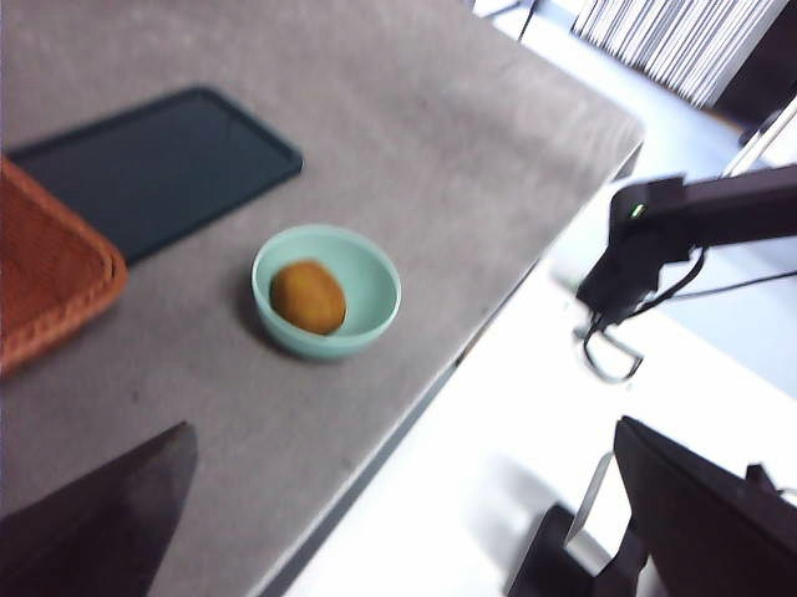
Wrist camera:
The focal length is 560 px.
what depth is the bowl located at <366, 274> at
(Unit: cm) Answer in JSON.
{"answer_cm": 49.9}
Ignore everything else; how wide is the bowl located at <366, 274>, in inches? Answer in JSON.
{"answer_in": 4.7}
